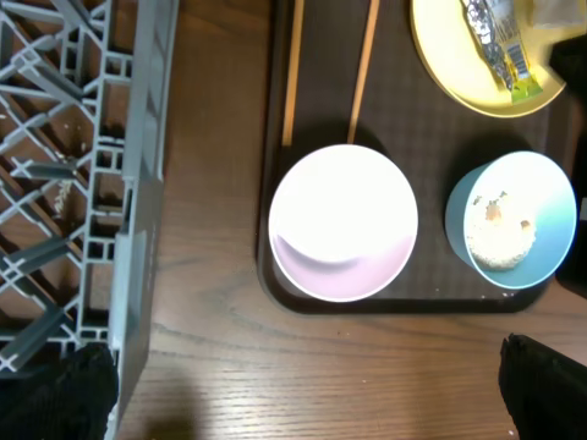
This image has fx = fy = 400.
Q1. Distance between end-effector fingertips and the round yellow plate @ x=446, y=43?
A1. 354 millimeters.

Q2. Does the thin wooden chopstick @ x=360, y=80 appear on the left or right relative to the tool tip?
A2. Right.

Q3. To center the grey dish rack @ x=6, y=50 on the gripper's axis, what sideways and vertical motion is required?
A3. 200 millimeters left, 59 millimeters up.

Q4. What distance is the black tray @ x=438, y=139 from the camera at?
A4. 367 millimeters.

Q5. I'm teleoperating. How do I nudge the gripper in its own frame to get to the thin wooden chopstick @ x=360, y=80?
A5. 50 millimeters right, 31 millimeters up, 289 millimeters forward.

